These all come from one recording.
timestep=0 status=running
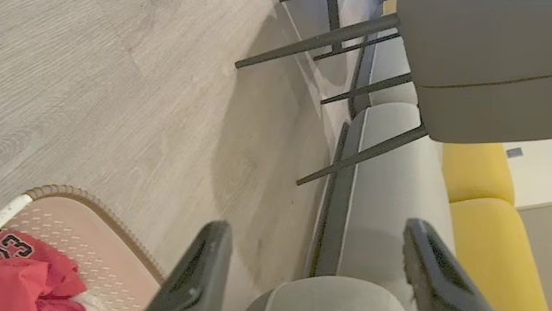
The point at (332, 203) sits 1.384 metres from the camera.
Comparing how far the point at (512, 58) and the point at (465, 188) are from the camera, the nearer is the point at (512, 58).
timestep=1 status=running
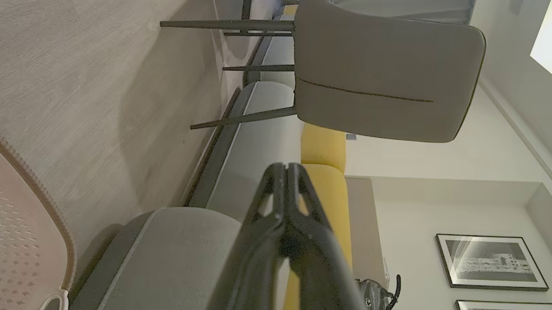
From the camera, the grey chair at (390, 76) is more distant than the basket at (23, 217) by 0.480 metres.
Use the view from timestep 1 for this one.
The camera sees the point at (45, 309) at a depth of 0.448 metres.
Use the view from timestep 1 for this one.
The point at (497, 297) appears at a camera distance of 2.059 metres.
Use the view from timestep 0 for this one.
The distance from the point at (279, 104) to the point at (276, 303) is 0.669 metres.
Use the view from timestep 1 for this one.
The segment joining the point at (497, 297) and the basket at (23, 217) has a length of 2.527 metres.
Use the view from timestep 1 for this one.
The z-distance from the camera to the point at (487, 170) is 2.591 metres.
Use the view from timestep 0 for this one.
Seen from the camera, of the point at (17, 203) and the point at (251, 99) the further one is the point at (251, 99).
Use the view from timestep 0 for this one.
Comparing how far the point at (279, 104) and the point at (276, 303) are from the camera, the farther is the point at (279, 104).
